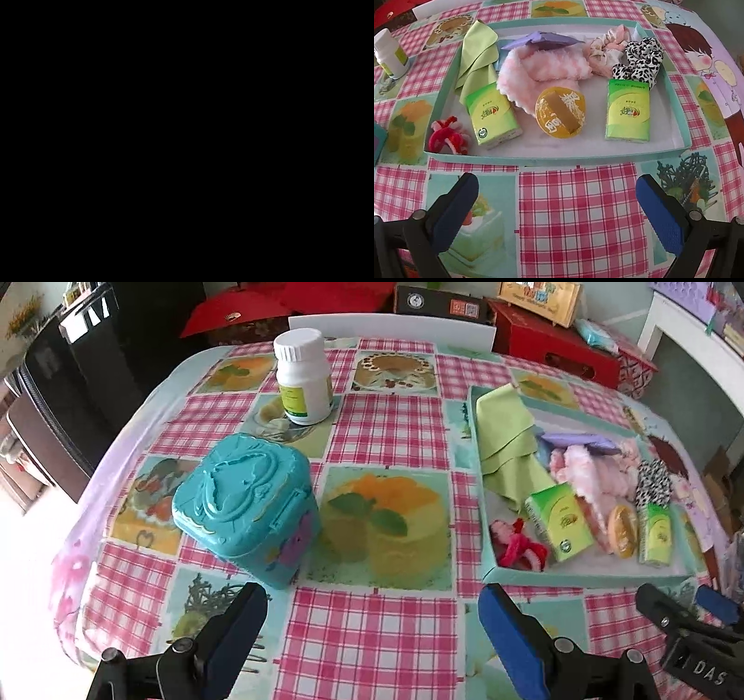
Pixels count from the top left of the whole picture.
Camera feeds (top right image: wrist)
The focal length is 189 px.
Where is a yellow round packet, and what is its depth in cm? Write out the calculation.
Location: (560, 116)
Opposite edges: (559, 138), (561, 86)
Size in the image = √((561 − 559)² + (138 − 86)²) = 52 px
Actual size ≈ 5.0 cm
Distance = focal length × actual size ÷ size in the image = 189 × 5.0 ÷ 52 = 18.2 cm
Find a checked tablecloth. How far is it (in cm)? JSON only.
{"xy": [577, 210], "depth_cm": 16.5}
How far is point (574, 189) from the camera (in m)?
0.176
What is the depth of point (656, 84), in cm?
23.1
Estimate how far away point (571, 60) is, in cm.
21.3
